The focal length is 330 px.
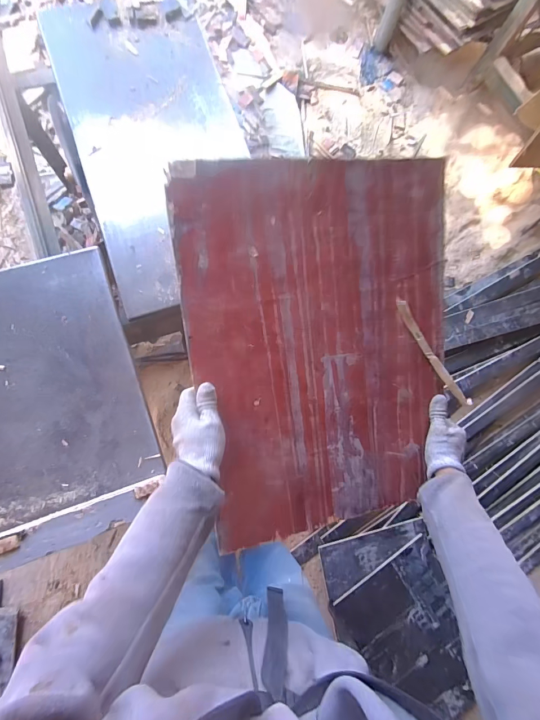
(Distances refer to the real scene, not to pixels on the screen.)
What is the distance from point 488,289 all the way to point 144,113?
1.639 metres

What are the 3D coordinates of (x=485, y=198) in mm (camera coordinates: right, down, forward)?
(1142, -858, 1745)

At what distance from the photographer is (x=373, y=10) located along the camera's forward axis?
1.707 meters

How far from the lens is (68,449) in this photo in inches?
25.69

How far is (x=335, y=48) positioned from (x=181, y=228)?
201.6 centimetres

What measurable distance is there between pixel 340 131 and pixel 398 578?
6.997 feet

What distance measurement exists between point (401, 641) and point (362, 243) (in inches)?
62.82

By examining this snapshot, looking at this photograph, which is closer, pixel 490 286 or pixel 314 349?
pixel 314 349

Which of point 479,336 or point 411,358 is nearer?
point 411,358

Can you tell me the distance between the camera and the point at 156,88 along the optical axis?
811mm

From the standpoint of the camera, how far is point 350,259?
1.716 feet

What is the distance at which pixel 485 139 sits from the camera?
169.6cm

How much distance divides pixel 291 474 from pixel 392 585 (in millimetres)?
1178

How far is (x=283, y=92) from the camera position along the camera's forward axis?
5.552ft

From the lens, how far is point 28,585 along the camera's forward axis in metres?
1.259

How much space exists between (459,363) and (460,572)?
136.3 centimetres

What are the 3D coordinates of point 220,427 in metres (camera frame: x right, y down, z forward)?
(-0.071, 0.097, 0.471)

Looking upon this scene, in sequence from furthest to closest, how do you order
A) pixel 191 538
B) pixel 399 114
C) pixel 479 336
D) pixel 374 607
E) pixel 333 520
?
pixel 399 114 → pixel 479 336 → pixel 374 607 → pixel 333 520 → pixel 191 538

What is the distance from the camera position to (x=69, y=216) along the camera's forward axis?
1261mm

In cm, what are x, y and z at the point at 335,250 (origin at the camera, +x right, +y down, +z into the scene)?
(10.3, -17.1, 51.4)

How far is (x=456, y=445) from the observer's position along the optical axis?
598 mm

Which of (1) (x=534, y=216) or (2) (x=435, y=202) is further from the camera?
(1) (x=534, y=216)

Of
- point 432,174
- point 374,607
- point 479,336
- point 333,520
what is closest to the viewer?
point 432,174
